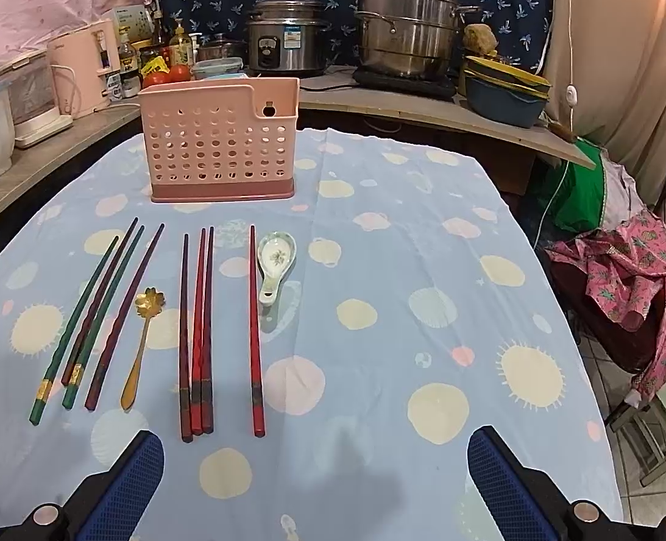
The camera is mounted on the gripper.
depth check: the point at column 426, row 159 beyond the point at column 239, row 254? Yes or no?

yes

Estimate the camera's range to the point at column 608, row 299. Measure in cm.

77.0

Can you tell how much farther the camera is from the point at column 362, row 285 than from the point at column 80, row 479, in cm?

16.4

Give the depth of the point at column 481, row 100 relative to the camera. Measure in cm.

83.8

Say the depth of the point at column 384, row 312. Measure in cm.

31.8

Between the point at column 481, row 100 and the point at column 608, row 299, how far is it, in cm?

58.9

